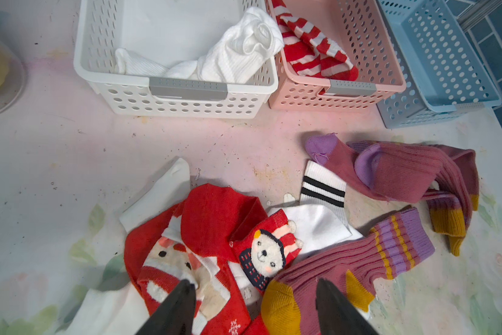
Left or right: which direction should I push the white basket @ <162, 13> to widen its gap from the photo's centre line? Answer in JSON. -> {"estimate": "left"}
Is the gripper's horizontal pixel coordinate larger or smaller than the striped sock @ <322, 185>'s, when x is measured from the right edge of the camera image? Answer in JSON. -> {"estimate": "larger"}
